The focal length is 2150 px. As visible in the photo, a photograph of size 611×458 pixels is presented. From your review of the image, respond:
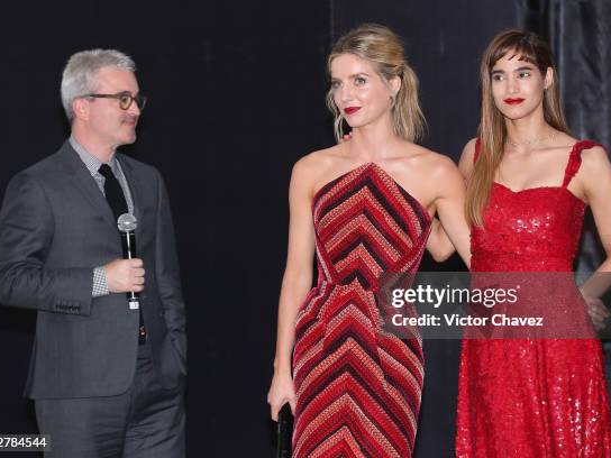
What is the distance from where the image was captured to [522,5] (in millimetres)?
9784

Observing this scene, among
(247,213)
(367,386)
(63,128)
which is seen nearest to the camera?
(367,386)

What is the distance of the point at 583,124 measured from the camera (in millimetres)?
9744

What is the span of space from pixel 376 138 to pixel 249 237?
422cm

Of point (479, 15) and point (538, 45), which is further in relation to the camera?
point (479, 15)

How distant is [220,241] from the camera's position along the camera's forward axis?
11.1 m

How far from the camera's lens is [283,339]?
7.12 metres

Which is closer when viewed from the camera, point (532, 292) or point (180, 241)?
point (532, 292)

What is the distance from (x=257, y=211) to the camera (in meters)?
11.4

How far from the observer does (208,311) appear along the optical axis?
1105 cm

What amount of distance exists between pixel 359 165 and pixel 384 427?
995 mm

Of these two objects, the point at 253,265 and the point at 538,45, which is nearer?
the point at 538,45

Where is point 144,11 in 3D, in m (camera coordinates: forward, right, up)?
(10.21, -0.76, 1.03)

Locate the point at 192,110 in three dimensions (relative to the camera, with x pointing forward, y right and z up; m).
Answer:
(10.71, -0.56, 0.59)

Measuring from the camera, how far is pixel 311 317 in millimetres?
6934

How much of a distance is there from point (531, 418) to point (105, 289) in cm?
150

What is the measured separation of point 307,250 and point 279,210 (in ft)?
14.5

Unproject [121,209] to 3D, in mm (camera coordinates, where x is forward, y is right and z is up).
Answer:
(7488, -639, 68)

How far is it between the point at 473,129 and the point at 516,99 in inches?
108

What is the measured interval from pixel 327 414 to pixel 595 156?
143 centimetres

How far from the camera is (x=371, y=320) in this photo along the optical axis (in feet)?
22.3

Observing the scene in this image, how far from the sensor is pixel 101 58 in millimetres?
7672

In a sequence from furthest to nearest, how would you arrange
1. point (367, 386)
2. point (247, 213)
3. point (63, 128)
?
point (247, 213) > point (63, 128) > point (367, 386)
